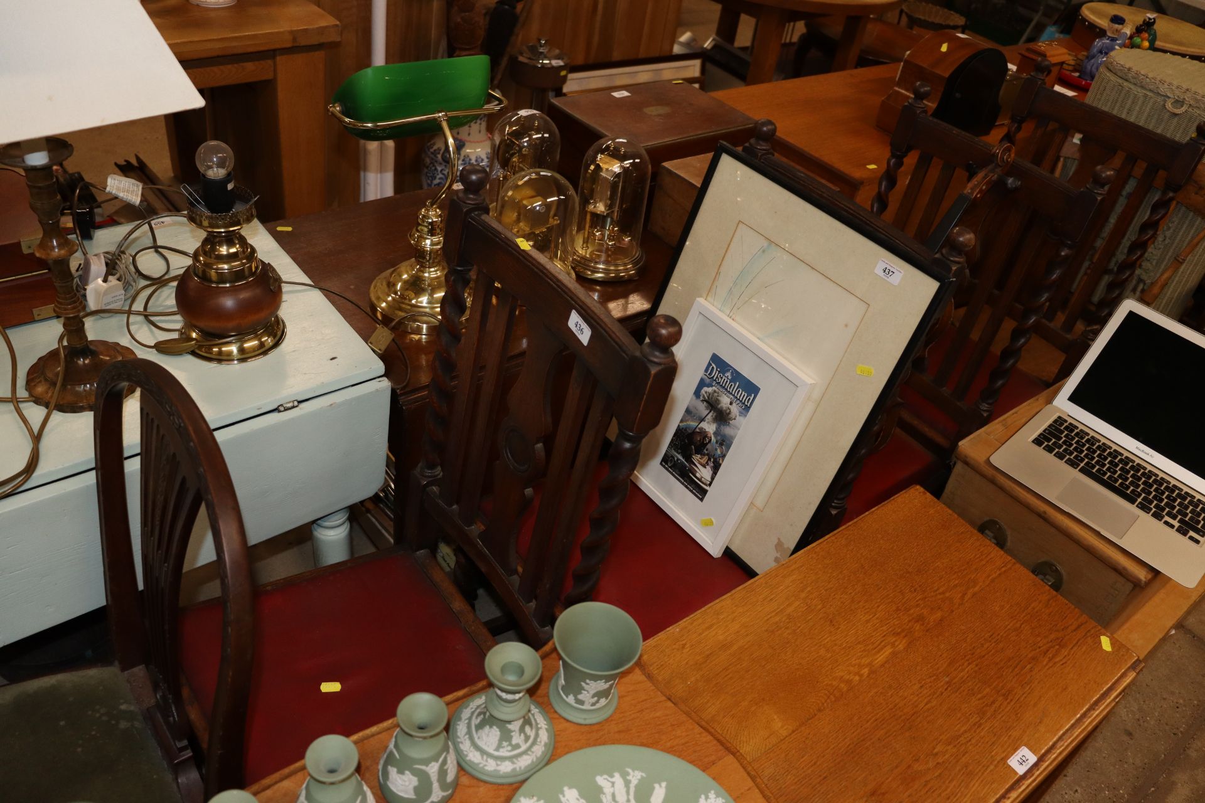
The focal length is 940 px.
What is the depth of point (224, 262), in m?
1.337
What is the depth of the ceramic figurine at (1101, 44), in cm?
275.4
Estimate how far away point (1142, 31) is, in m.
2.830
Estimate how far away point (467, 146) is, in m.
2.549
